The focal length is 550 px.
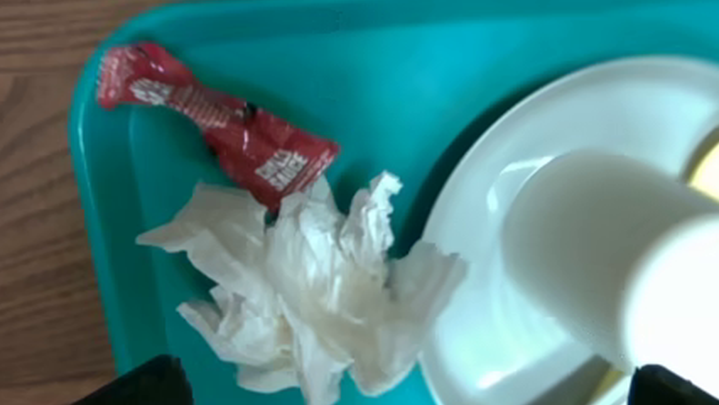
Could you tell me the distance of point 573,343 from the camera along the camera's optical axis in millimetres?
232

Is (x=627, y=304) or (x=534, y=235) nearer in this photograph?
(x=627, y=304)

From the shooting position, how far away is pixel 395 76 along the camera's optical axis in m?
0.210

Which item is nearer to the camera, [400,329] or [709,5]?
[400,329]

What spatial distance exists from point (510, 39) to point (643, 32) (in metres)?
0.056

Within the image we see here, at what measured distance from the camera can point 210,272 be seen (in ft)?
0.594

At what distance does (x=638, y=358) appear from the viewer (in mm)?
145

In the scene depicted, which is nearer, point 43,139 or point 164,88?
point 164,88

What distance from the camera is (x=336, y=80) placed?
209 mm

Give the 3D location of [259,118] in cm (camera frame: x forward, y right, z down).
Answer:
(20.0, -3.5, -3.0)

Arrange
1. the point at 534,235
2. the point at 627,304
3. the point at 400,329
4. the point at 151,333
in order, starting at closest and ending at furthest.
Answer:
the point at 627,304
the point at 400,329
the point at 534,235
the point at 151,333

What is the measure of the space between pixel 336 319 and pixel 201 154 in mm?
82

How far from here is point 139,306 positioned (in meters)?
0.220

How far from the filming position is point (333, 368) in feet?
0.596

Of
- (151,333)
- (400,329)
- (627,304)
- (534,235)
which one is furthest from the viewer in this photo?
(151,333)

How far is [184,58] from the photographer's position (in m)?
0.205

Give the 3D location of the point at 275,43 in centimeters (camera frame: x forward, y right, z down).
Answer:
(20.6, -3.0, -5.9)

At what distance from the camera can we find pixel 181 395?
9.8 centimetres

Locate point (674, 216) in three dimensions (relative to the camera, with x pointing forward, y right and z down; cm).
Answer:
(14.6, 8.8, 0.4)

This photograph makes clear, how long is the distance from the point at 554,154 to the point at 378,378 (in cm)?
11.1

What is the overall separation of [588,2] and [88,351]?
0.797ft

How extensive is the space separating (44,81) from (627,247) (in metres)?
0.208

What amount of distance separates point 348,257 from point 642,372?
0.372 ft
